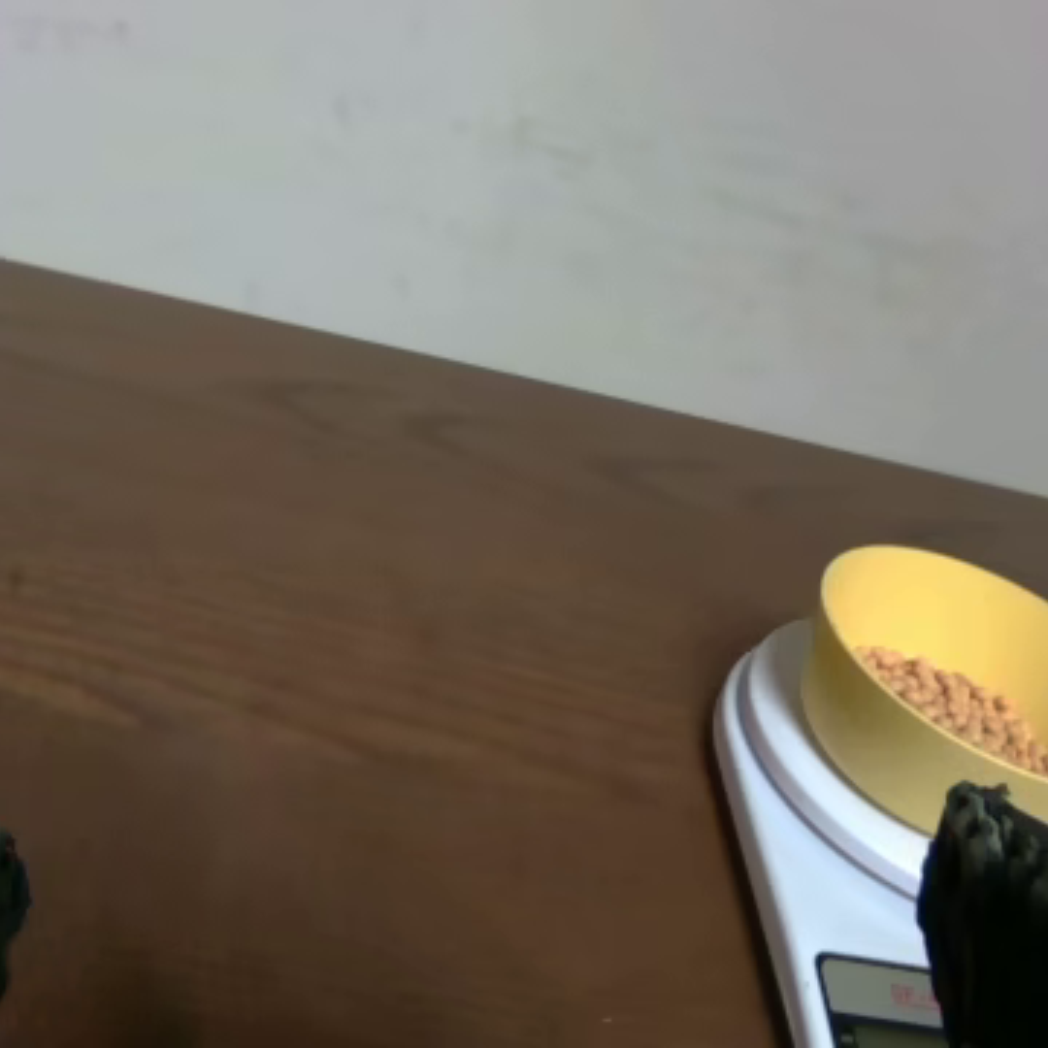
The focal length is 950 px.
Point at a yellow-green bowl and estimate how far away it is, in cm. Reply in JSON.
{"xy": [909, 601], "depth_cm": 37.0}
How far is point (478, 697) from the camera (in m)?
0.36
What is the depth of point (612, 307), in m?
0.61
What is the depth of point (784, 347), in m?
0.63
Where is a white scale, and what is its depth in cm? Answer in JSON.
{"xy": [831, 854], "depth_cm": 30.3}
